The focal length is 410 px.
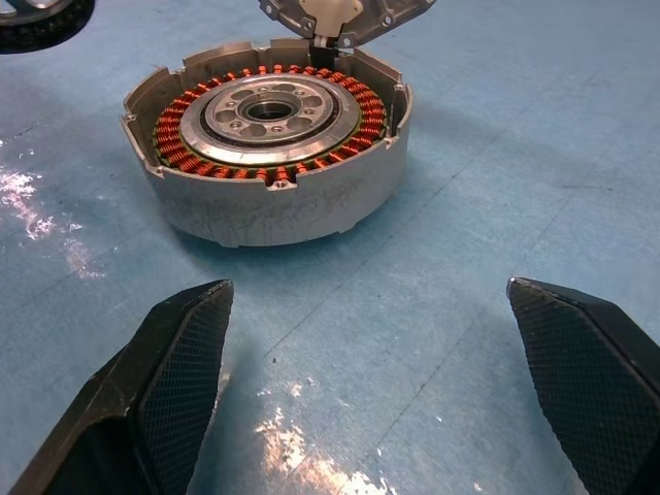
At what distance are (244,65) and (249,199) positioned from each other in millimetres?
89

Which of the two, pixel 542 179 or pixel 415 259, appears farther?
pixel 542 179

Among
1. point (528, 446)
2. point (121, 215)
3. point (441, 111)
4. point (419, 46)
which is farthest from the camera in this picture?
point (419, 46)

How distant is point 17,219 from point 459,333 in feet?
0.538

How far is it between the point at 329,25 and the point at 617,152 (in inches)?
5.03

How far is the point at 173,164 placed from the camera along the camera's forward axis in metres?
0.124

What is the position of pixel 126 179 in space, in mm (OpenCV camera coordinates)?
(-82, -28, 166)

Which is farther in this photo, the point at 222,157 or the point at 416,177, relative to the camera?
the point at 416,177

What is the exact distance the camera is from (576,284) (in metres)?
0.124

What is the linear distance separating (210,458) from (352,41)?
5.96 inches

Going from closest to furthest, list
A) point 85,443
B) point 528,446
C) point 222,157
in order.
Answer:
point 85,443, point 528,446, point 222,157

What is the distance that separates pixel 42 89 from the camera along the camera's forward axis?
221 millimetres

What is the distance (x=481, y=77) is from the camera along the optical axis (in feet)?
0.688

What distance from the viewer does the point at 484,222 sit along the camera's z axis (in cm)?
14.2

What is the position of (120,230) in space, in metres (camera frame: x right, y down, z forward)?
(-0.075, -0.006, 0.146)

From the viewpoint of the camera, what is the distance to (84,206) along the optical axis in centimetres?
15.6

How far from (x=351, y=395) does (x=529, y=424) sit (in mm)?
44

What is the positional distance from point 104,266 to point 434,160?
0.425 ft

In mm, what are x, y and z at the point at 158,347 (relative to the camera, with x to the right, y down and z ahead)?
(-28, 17, 68)

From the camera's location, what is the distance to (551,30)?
0.799 ft

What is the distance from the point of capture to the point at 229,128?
13.2cm

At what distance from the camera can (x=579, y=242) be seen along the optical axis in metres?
0.134

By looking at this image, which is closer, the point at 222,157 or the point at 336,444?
the point at 336,444
